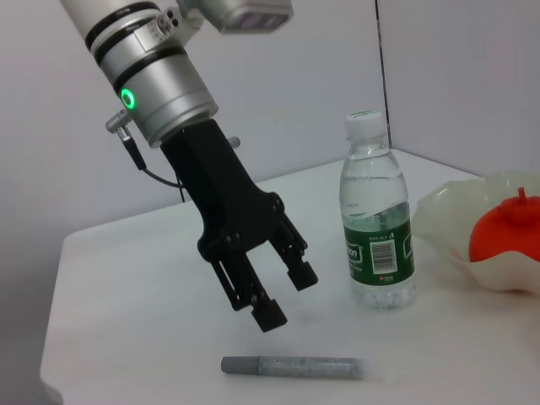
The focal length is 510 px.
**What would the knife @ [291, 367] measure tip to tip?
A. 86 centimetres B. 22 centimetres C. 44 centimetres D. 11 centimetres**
D

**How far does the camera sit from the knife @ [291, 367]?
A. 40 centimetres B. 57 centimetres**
A

